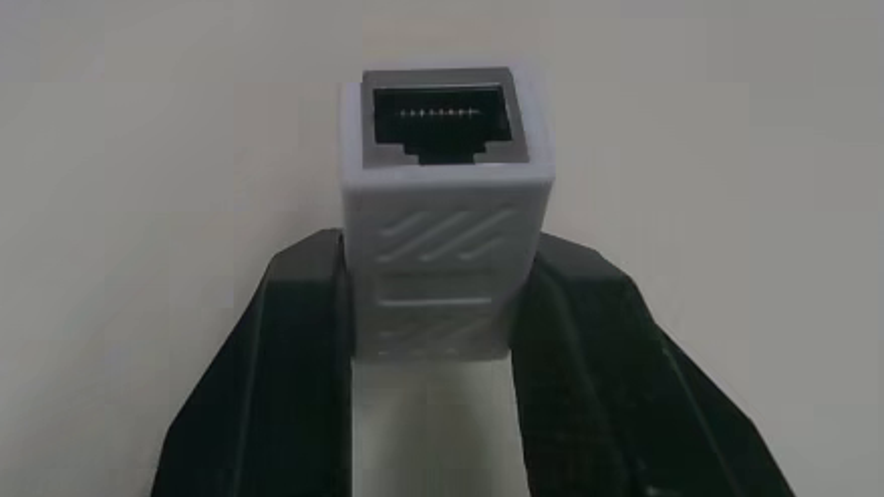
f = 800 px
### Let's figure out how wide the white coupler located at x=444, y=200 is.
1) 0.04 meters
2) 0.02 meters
2) 0.02 meters

